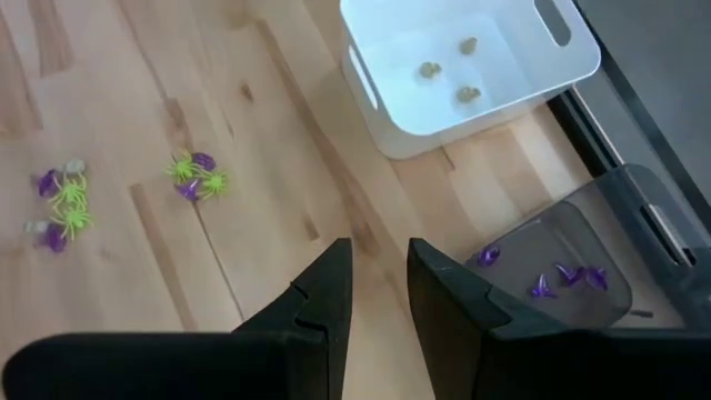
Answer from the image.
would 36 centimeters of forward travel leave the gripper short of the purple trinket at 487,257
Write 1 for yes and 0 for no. 0
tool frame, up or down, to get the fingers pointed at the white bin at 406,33 up
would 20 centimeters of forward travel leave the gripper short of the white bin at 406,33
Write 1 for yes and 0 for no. 1
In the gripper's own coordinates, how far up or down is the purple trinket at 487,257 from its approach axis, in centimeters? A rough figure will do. 11 centimeters down
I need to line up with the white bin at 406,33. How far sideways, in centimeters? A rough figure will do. 4 centimeters to the right
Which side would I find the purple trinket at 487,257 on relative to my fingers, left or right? right
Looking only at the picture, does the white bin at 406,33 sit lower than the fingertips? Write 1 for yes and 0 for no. 0
